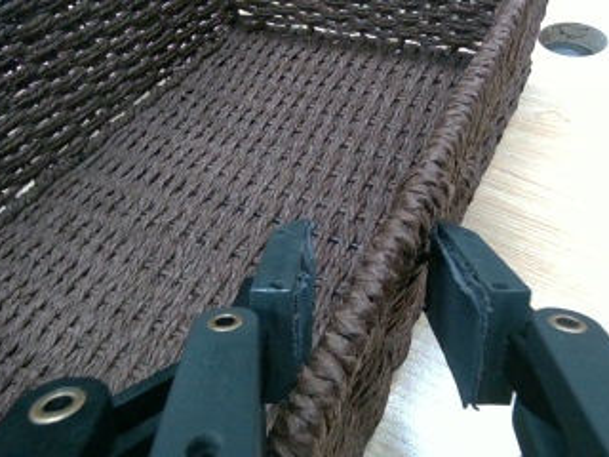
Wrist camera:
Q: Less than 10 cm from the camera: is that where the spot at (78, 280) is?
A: no
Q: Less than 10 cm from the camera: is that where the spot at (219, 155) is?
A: no
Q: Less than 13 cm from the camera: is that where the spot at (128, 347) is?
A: no
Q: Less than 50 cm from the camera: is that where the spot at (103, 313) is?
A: yes
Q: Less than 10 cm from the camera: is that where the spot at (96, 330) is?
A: no
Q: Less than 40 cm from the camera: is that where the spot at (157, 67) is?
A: yes
